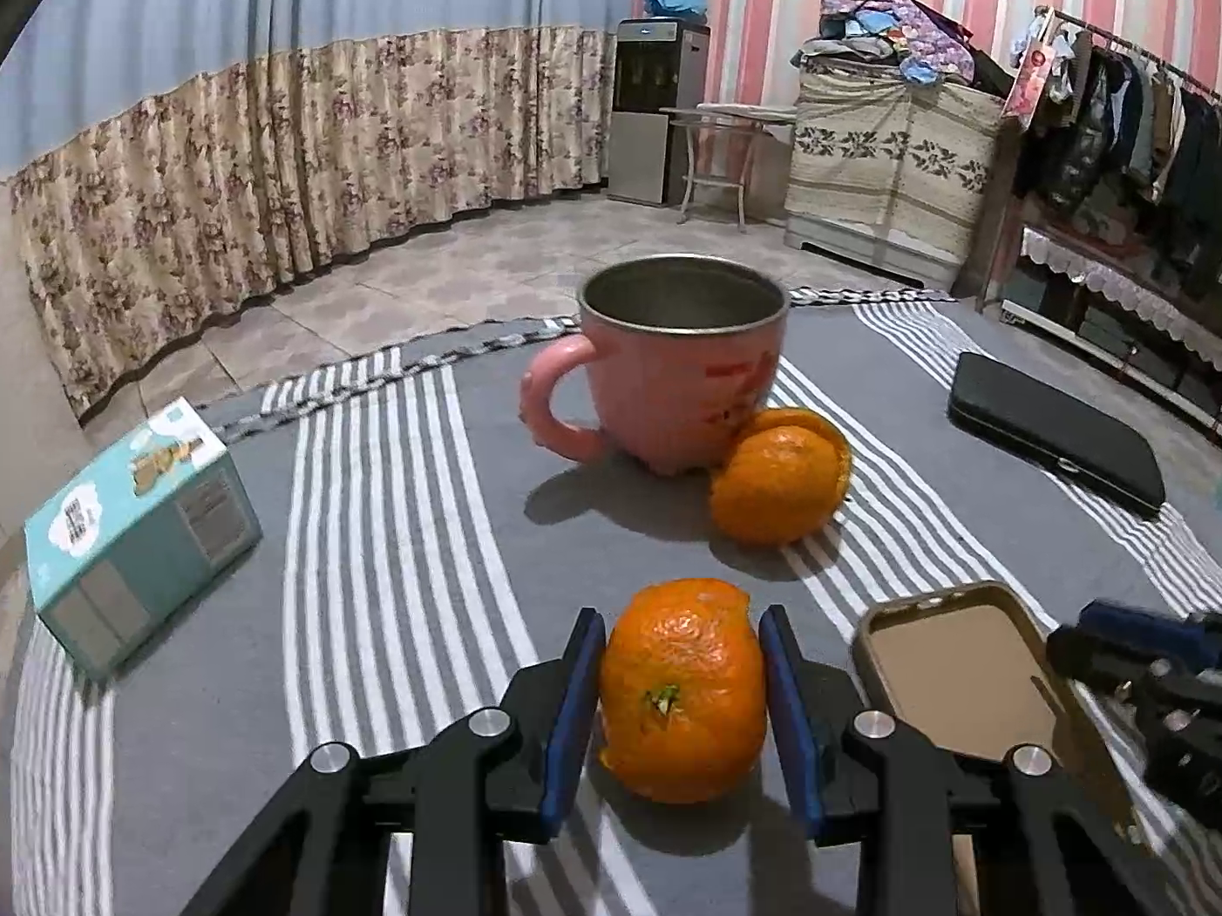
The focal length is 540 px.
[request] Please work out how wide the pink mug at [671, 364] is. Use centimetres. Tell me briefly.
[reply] Best guess: 8.0 cm.
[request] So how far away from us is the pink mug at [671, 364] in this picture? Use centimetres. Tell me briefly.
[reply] Roughly 17.2 cm.
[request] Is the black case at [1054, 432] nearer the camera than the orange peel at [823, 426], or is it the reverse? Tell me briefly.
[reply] The orange peel, it seems.
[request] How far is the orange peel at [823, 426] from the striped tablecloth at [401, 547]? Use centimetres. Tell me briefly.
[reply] My estimate is 15.7 cm.
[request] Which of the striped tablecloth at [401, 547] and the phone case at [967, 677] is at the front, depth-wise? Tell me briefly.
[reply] The phone case is nearer.
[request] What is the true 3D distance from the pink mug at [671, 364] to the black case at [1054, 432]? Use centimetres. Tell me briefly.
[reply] It comes to 22.7 cm.
